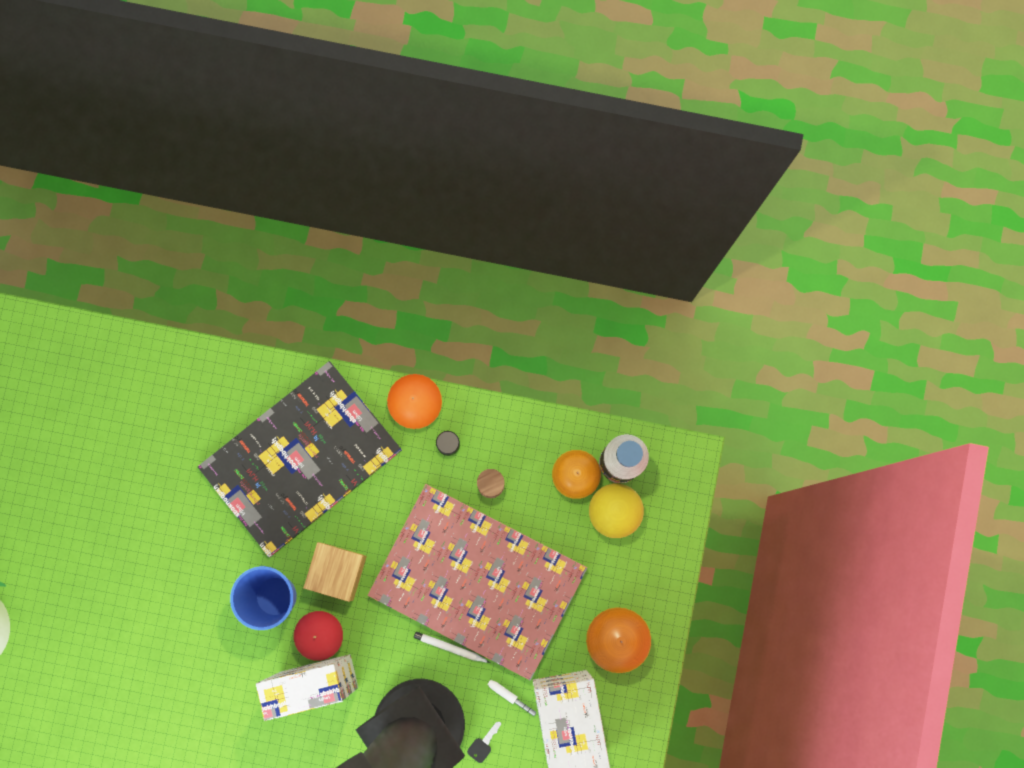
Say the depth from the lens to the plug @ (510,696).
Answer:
It's roughly 1.86 m from the lens.
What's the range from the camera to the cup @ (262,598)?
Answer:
It's 1.88 m away.
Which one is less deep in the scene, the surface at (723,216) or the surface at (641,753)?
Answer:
The surface at (641,753) is the nearer one.
